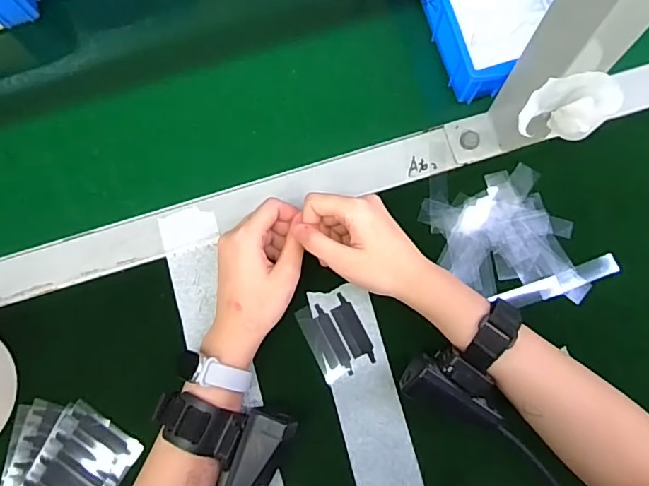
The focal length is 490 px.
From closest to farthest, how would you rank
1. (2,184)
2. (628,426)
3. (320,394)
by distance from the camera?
(628,426), (320,394), (2,184)

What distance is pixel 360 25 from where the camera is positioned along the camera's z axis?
1.521 feet

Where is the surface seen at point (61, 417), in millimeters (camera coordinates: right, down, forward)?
(-217, 145, 408)

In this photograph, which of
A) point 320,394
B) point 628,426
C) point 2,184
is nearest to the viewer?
point 628,426

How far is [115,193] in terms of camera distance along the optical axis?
0.456 metres

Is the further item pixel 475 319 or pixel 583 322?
pixel 583 322

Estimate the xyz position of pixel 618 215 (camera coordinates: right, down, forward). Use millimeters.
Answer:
(256, -24, 429)

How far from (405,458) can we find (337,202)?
212 mm

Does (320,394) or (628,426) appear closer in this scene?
(628,426)

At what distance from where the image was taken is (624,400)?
1.163 ft

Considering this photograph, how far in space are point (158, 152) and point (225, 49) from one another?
0.115m

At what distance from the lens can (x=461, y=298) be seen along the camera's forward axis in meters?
0.369

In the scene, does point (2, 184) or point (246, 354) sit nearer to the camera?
point (246, 354)

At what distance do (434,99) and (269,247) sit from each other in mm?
207

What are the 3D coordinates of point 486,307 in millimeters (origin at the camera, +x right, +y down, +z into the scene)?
(121, 48, 369)

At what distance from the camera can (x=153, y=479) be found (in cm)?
35.1

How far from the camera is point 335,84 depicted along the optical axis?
466 mm

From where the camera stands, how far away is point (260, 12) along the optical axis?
1.539ft

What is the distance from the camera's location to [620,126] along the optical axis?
443 millimetres

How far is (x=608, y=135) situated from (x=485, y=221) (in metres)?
0.141

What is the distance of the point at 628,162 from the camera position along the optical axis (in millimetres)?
437

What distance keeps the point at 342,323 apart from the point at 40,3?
0.438 metres

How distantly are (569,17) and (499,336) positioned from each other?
0.694 ft
